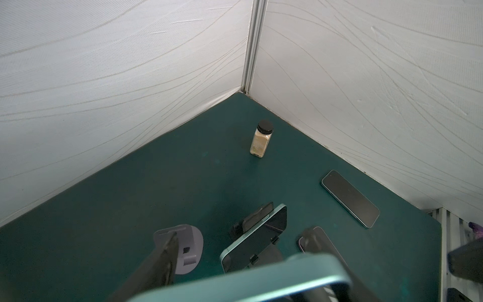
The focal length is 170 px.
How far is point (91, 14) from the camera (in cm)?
27.0
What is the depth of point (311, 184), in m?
0.47
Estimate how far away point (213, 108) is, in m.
0.62
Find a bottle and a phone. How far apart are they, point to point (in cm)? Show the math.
Bottle: pixel (264, 130), depth ≈ 43.2 cm
Phone: pixel (351, 198), depth ≈ 44.9 cm
Offset across the image ≈ 28.9 cm
Depth offset = 44.9 - 43.2 = 1.7 cm
Distance = sqrt(offset across the image^2 + depth offset^2) = sqrt(28.9^2 + 1.7^2) = 28.9 cm
